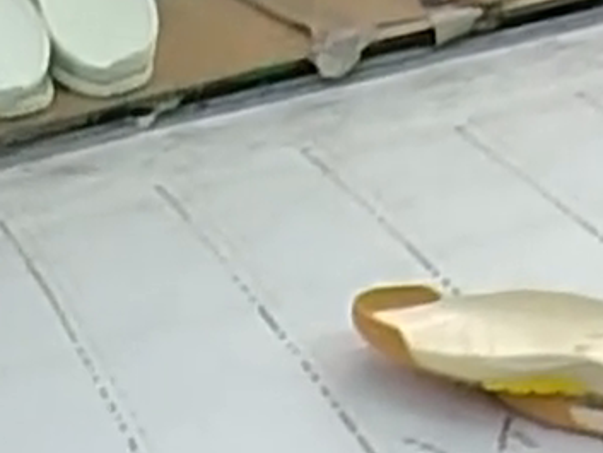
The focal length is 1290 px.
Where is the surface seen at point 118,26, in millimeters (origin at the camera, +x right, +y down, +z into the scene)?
(-176, -193, 1253)

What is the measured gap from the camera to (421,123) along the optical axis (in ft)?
3.989

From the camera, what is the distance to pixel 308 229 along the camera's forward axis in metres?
1.050

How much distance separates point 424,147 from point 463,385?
37.0 cm

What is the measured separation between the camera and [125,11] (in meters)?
1.256

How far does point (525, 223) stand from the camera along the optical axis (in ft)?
3.489

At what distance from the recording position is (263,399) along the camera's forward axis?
849mm

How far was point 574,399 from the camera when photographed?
0.816 m

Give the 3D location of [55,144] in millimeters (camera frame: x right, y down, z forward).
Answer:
(-231, -79, 1213)

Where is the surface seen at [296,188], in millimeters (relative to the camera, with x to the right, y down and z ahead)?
(-6, -31, 1116)

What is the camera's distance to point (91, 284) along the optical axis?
0.976m

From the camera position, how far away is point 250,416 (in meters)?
0.832

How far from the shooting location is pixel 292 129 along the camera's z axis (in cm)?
122.3

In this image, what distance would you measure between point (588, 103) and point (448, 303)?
43.3 cm

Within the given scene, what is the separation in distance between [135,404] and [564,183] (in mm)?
441
